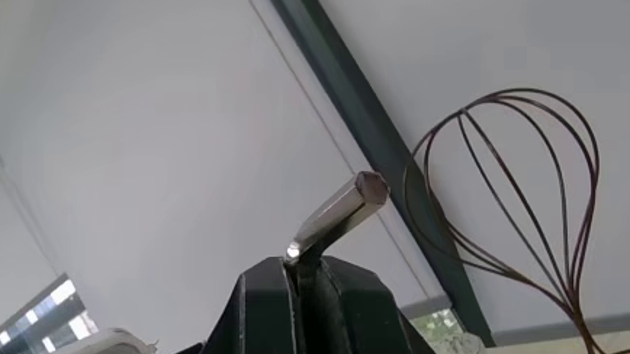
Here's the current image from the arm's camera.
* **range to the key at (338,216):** 9 centimetres
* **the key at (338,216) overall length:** 2 centimetres
